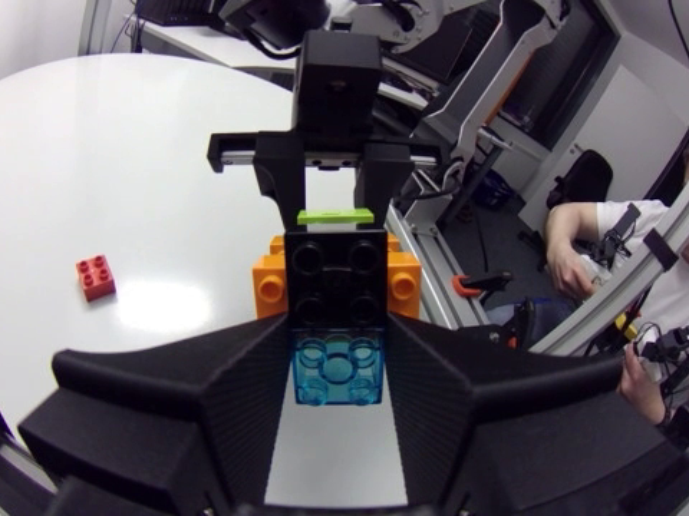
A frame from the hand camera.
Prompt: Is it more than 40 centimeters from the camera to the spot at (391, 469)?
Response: no

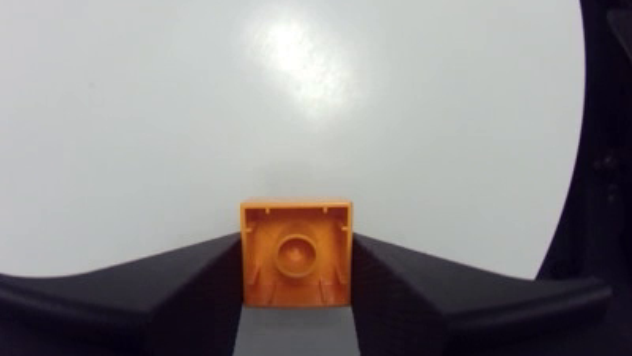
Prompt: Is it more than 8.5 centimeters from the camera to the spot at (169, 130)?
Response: yes

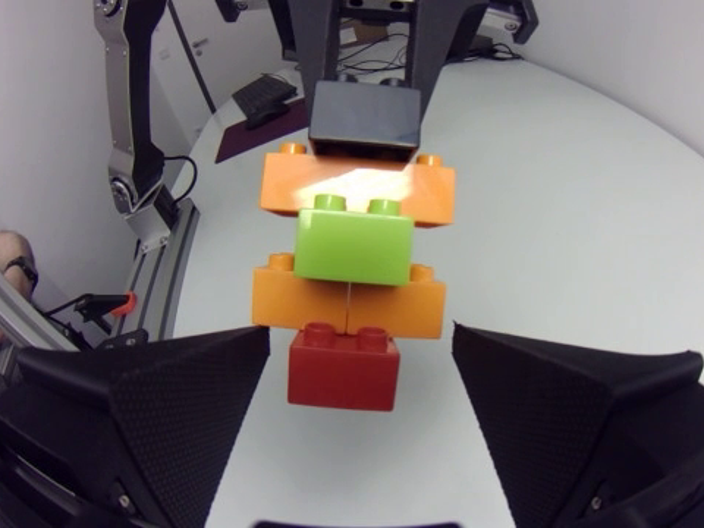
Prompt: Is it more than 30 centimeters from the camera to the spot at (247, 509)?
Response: no

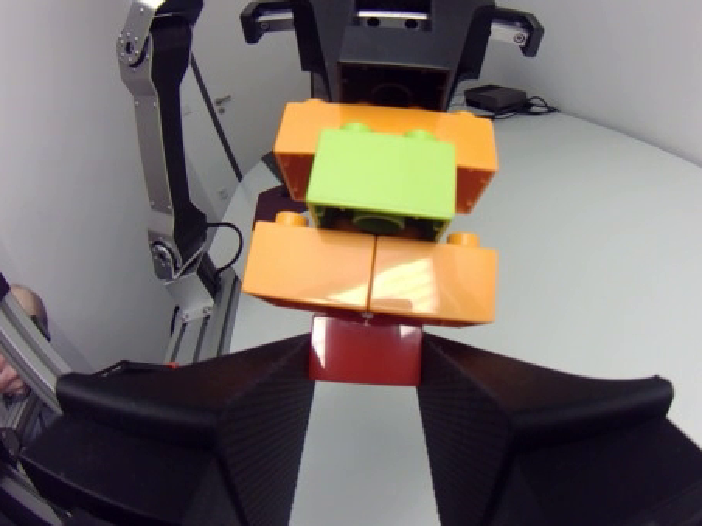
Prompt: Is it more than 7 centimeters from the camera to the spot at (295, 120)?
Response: yes

